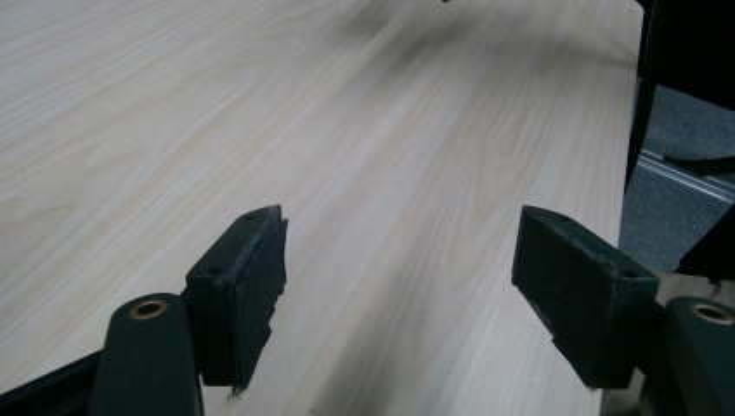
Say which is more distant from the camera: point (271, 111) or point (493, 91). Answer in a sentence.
In terms of distance to the camera, between point (271, 111) and point (493, 91) the larger belongs to point (493, 91).
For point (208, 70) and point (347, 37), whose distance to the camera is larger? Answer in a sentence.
Of point (208, 70) and point (347, 37), the one sitting further away is point (347, 37).
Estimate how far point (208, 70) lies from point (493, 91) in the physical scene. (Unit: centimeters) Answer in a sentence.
The real-world distance between point (493, 91) and point (208, 70) is approximately 18.7 cm.
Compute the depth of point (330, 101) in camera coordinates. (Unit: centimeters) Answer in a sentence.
The range from the camera to point (330, 101) is 23.2 cm.
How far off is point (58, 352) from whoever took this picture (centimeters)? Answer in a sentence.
The estimated depth of point (58, 352) from the camera is 13.5 cm.
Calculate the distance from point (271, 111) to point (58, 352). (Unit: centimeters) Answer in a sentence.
The distance separating point (271, 111) and point (58, 352) is roughly 14.9 cm.
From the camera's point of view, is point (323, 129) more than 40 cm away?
nope
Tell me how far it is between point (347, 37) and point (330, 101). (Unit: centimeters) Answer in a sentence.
The vector from point (347, 37) to point (330, 101) has a length of 7.4 cm.
